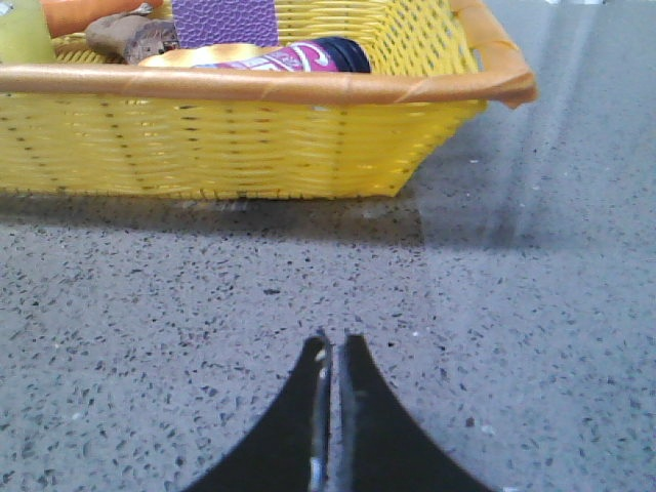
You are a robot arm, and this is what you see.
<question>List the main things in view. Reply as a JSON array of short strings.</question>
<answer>["yellow basket", "orange carrot-like item", "brown lumpy item", "purple textured item", "purple-labelled item with a dark end", "speckled grey surface", "dark gripper"]</answer>
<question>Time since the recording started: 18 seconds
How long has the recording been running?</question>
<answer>18 seconds</answer>
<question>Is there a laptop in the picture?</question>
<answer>No, there isn't.</answer>
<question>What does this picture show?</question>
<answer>A dark gripper points across a speckled grey surface toward a yellow basket holding several colourful items.</answer>
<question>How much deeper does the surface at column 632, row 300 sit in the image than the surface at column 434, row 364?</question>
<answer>2.6 cm</answer>
